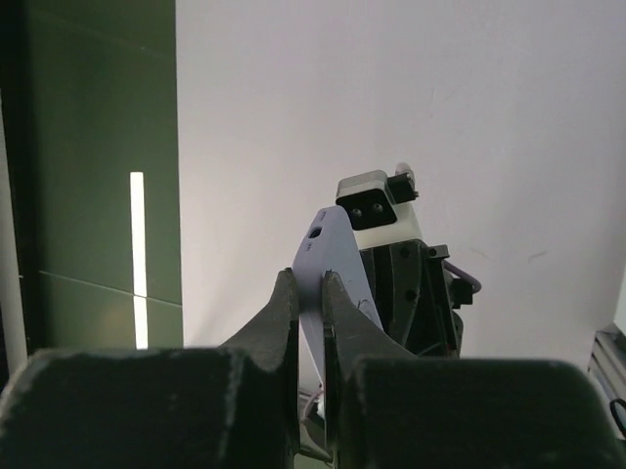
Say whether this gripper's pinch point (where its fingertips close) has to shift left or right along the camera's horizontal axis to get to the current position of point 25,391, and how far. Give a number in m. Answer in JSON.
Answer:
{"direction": "left", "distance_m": 0.024}

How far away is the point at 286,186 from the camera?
0.842 m

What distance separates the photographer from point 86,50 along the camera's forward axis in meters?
1.283

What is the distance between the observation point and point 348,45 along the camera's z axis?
2.416 ft

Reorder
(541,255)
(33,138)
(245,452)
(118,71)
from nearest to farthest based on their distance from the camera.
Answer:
(245,452)
(541,255)
(118,71)
(33,138)

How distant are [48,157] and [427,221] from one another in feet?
4.766

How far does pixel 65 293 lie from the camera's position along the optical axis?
1.547 metres

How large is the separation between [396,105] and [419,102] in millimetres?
42

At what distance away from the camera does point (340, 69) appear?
75.1 cm

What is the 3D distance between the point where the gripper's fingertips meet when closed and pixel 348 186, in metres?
0.169

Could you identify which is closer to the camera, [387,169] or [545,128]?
[545,128]

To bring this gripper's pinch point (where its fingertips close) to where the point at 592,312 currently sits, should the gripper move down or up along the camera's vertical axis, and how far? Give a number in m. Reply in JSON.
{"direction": "down", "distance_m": 0.116}

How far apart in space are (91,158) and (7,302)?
2.737 ft

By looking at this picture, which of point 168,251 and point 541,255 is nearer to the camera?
point 541,255

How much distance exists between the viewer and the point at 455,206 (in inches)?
28.42

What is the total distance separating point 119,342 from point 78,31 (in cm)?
112.3

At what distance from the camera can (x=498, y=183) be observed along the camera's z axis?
0.686m

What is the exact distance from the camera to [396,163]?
0.745 metres

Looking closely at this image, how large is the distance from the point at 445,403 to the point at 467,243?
0.747 metres

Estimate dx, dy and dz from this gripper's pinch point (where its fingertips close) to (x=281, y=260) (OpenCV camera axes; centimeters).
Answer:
(-8.2, 3.7, 73.4)

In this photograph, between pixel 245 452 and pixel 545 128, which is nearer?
pixel 245 452

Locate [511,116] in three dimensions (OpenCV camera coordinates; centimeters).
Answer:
(33.6, -20.9, 65.9)

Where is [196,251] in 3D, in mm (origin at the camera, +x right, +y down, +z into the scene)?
(-307, 37, 968)

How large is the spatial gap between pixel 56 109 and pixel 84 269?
601mm

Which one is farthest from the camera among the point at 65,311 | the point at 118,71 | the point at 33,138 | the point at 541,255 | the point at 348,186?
the point at 65,311

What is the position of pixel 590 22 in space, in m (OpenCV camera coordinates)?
(0.428, -0.336, 0.594)

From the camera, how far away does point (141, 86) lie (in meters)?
1.228
